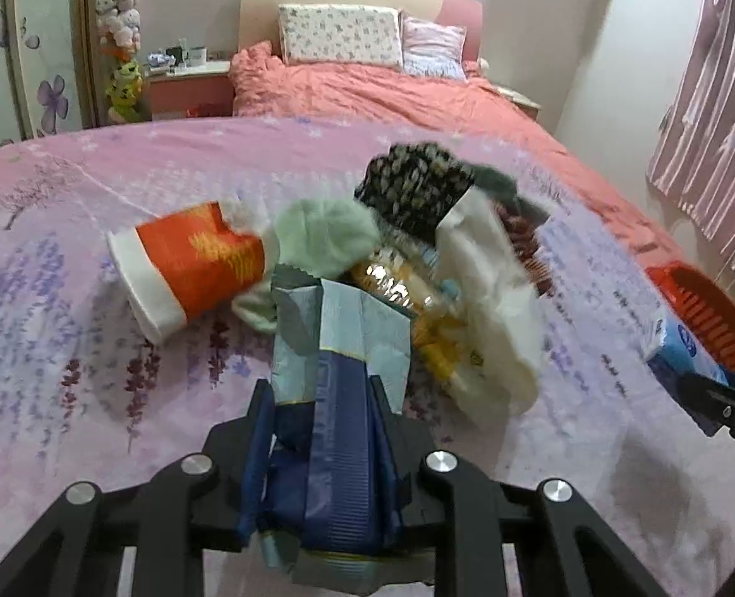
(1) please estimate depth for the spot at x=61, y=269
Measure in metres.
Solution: 0.207 metres
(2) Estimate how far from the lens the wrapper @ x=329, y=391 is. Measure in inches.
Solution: 4.1 inches
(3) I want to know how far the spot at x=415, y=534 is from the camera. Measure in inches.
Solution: 2.6 inches
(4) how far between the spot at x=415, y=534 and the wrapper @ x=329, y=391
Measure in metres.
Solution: 0.048 metres
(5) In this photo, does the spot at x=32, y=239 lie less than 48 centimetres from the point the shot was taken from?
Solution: yep
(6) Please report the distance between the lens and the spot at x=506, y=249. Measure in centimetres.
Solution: 20.2 centimetres
